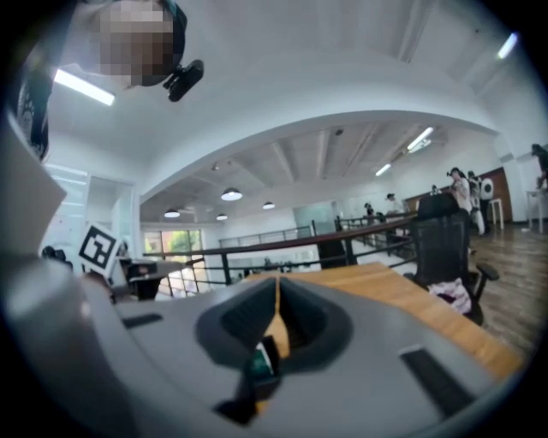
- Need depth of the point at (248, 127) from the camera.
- 1.30m
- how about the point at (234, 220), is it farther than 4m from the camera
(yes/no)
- yes
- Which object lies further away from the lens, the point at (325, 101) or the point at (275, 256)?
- the point at (275, 256)
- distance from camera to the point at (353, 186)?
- 5.83m
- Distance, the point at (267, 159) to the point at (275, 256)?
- 4.70m
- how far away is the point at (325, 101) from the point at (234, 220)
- 7.09m
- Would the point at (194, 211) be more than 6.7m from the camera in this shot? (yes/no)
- no
